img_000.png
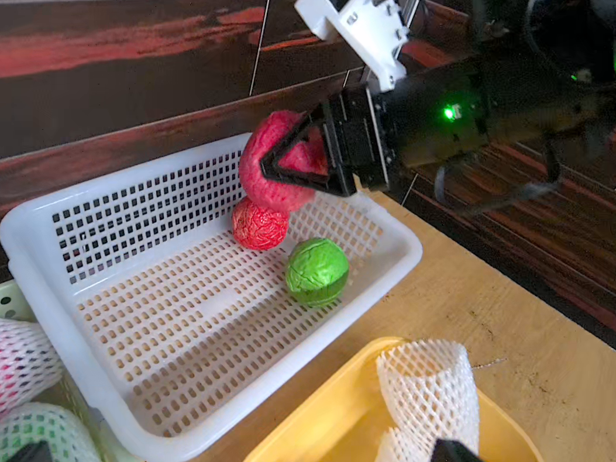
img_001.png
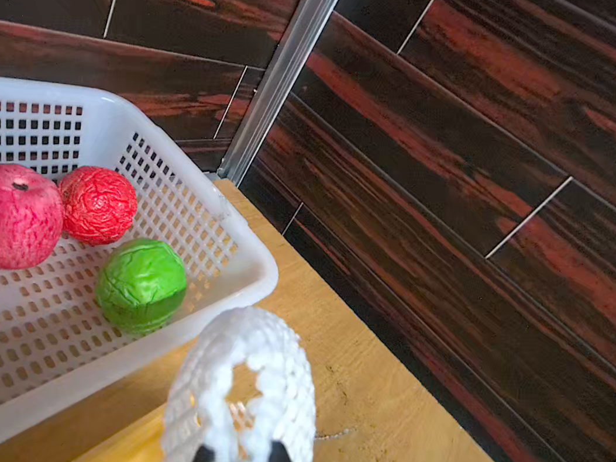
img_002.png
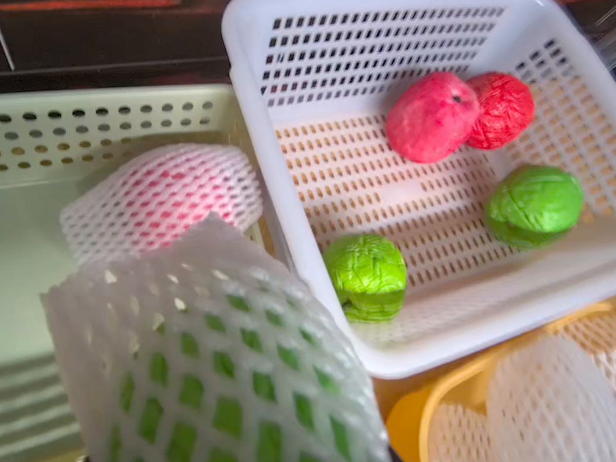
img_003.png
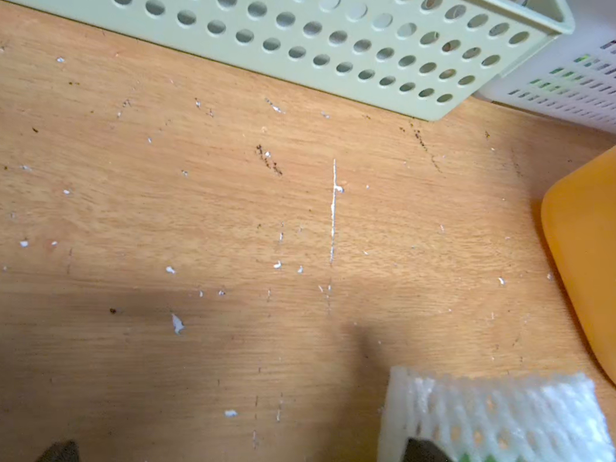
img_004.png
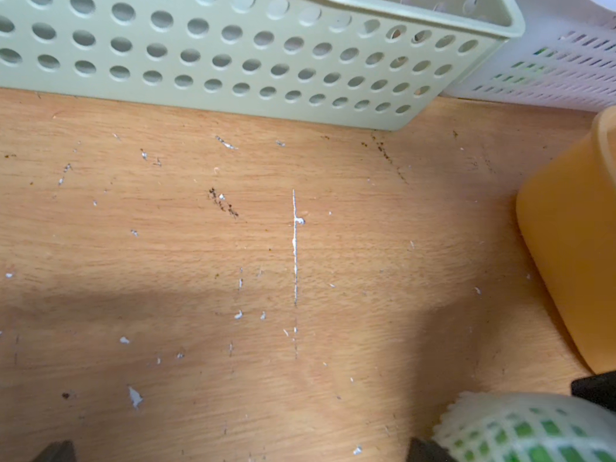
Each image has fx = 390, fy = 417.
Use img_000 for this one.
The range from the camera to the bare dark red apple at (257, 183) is 0.310 m.
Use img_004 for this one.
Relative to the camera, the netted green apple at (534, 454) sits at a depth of 0.143 m.
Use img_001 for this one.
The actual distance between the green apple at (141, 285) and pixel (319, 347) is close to 0.237 m.
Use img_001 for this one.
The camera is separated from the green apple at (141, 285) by 0.272 m.
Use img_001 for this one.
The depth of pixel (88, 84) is 0.350 m.
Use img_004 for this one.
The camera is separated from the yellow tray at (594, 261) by 0.246 m.
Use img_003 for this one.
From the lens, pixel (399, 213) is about 0.241 m away.
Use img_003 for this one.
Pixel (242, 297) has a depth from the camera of 0.170 m.
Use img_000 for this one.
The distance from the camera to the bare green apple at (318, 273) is 0.417 m.
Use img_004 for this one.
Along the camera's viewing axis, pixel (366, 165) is 0.254 m out.
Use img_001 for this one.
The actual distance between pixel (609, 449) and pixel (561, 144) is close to 0.306 m.
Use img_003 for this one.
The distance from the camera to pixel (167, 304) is 0.151 m.
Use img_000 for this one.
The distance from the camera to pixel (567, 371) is 0.525 m.
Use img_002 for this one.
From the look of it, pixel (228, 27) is 0.263 m from the camera.
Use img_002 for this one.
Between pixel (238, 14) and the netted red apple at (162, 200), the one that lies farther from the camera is pixel (238, 14).
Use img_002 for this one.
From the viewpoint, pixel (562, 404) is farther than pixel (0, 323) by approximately 0.042 m.
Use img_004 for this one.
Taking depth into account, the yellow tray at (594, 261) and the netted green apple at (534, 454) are 0.140 m apart.
